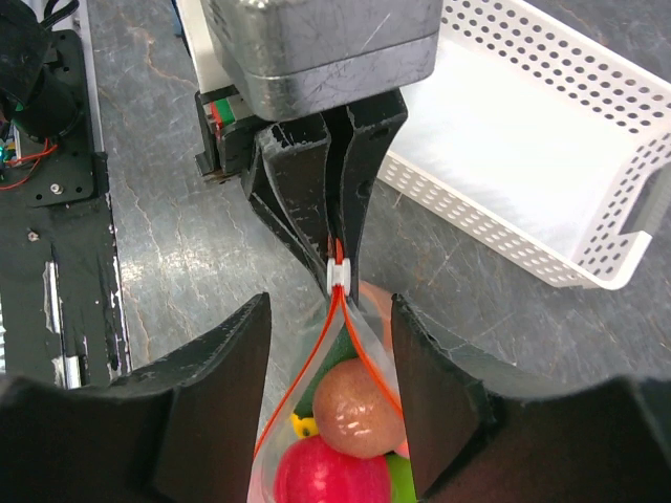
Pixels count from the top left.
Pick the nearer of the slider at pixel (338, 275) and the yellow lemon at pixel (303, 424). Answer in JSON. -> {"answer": "slider"}
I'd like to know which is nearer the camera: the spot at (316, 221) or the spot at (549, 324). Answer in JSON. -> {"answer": "spot at (316, 221)"}
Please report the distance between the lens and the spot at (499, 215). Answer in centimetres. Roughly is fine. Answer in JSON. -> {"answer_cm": 43}
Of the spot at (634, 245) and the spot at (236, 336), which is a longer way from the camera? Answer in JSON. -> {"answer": "spot at (634, 245)"}
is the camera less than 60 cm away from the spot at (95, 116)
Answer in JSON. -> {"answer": true}
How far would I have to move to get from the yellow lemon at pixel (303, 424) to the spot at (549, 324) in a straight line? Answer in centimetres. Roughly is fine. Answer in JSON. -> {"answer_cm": 27}
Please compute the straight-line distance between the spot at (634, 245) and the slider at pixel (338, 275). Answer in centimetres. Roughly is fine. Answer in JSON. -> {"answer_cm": 31}
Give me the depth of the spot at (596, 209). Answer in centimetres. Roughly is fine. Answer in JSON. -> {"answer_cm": 43}
